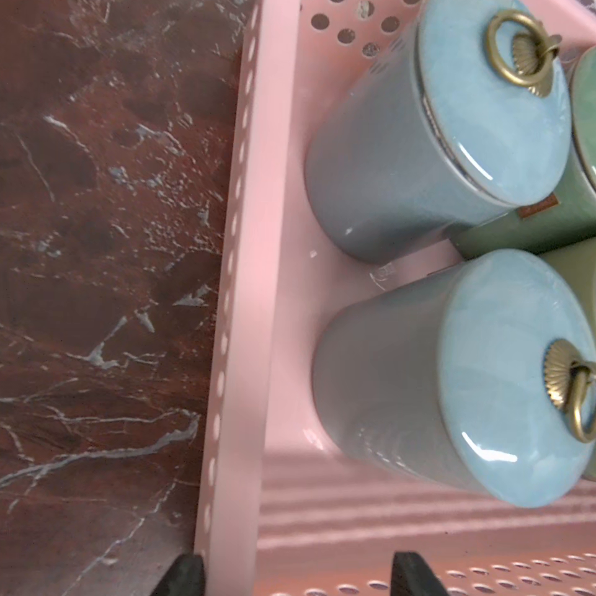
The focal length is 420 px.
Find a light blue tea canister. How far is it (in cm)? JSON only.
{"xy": [441, 146], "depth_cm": 13.8}
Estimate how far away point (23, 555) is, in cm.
14.3
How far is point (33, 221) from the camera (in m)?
0.16
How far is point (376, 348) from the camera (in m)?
0.15
